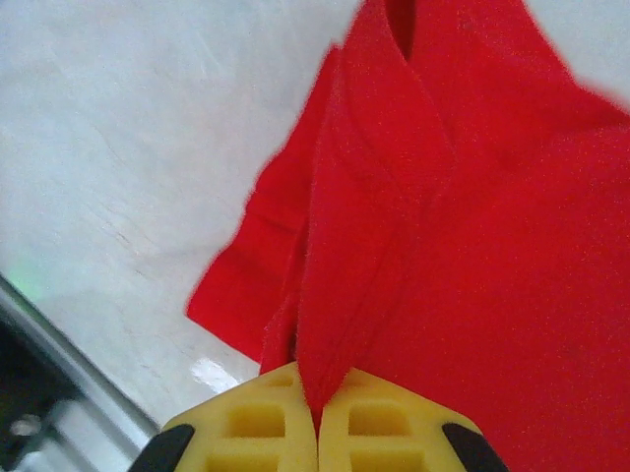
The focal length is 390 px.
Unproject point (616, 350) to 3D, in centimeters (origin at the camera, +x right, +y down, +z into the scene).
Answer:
(15.1, 5.6, 18.8)

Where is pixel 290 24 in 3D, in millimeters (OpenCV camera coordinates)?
(-16, -169, 305)

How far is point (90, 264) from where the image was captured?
0.292m

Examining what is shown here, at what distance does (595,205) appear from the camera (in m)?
0.204

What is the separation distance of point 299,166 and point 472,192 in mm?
105

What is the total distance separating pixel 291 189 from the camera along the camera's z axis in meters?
0.250

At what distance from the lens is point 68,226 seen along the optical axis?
0.306 meters

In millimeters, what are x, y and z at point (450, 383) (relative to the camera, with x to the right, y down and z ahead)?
(70, 74, 193)

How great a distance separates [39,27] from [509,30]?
0.416m

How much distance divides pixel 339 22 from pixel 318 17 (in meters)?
0.018

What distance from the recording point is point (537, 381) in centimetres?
19.0

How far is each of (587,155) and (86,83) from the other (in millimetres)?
384

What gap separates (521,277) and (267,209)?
0.153 m

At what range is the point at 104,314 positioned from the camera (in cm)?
27.9

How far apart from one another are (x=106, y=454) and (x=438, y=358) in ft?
0.727

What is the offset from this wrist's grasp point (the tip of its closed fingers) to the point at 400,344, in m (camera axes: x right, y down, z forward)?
(0.045, 0.020, 0.105)

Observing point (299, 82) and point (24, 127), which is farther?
point (24, 127)

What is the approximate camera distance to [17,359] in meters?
0.279

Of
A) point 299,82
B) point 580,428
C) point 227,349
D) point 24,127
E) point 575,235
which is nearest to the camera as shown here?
point 580,428

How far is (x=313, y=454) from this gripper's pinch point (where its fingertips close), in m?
0.035

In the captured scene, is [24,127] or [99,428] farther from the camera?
[24,127]

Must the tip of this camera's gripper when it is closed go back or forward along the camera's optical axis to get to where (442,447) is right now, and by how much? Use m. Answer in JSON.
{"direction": "back", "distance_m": 0.036}

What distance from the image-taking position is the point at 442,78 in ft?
0.678

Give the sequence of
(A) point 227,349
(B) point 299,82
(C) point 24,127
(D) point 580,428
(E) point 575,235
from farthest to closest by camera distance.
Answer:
(C) point 24,127 → (B) point 299,82 → (A) point 227,349 → (E) point 575,235 → (D) point 580,428

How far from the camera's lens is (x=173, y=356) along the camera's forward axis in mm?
260

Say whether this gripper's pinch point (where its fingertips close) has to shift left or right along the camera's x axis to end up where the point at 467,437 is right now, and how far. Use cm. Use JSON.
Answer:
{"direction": "right", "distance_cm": 2.3}

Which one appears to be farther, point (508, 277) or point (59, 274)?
point (59, 274)
